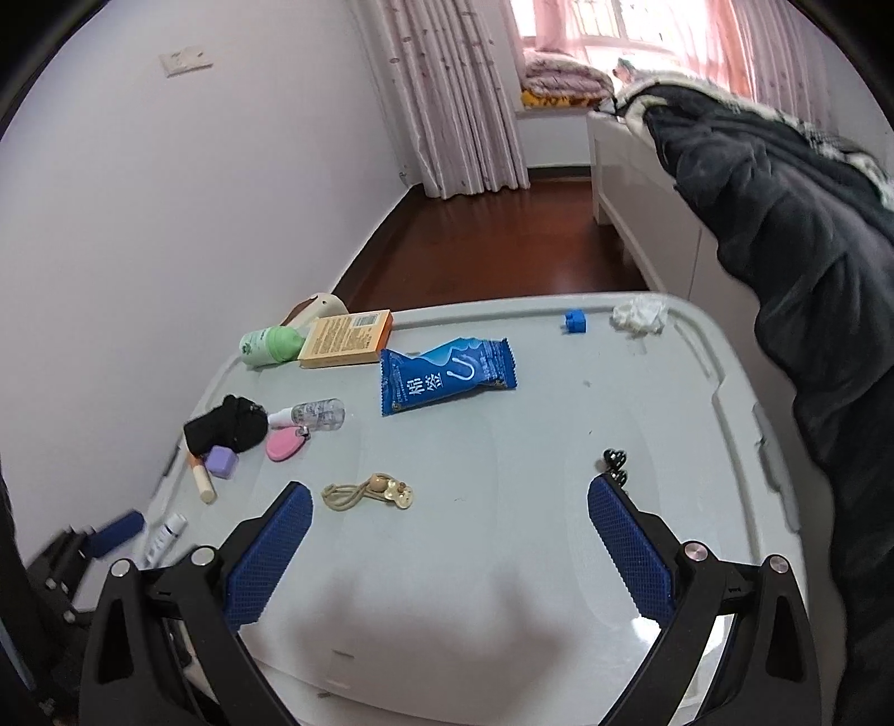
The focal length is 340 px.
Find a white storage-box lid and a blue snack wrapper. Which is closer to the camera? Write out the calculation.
White storage-box lid: pixel (502, 559), depth ≈ 20.6 cm
Blue snack wrapper: pixel (447, 376), depth ≈ 29.0 cm
Comparison: 20.6 < 29.0
Answer: white storage-box lid
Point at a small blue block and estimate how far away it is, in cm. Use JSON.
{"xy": [575, 323], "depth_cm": 31.0}
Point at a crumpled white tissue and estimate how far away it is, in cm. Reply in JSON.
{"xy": [640, 316], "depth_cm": 28.8}
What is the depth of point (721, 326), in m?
0.389
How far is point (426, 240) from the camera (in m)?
1.433
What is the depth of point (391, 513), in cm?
24.7
